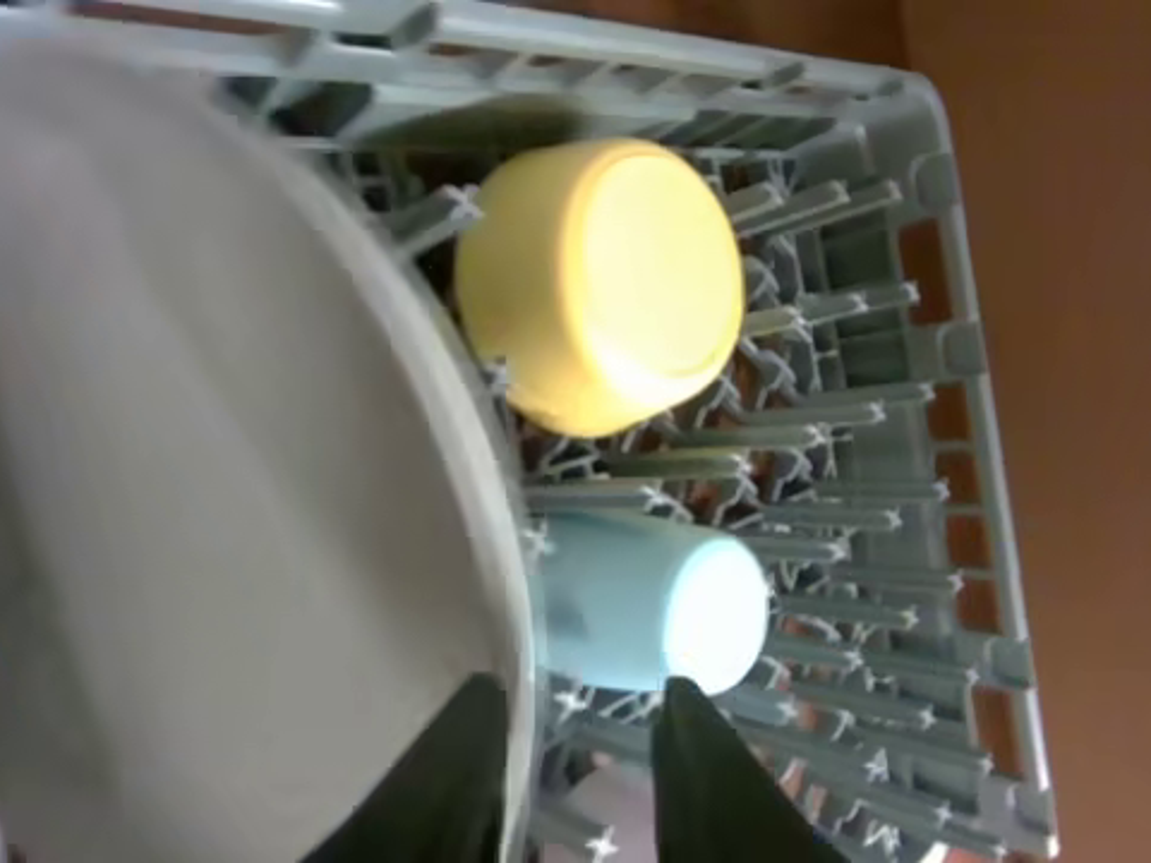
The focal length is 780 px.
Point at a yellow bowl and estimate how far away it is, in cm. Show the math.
Position in the image: (598, 284)
Opposite edges: (553, 148), (644, 421)
Apparent size = sqrt((644 - 553)^2 + (421 - 148)^2) = 288 px
True size: about 10.4 cm
Depth = focal length * true size / apparent size = 780 * 10.4 / 288 = 28.2 cm
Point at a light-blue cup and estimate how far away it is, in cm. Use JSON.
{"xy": [655, 607], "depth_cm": 26.2}
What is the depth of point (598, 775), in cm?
34.3
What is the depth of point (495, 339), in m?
0.28
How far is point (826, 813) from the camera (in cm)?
46.4
